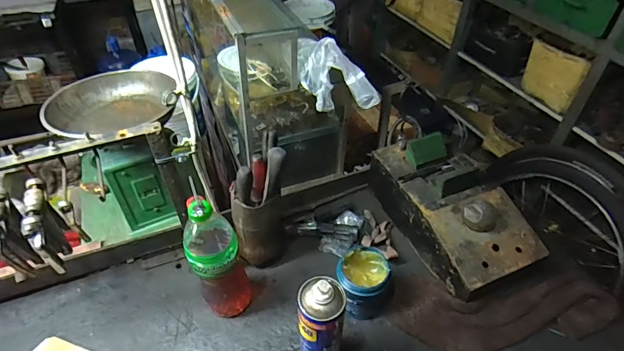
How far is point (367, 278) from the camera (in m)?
0.658
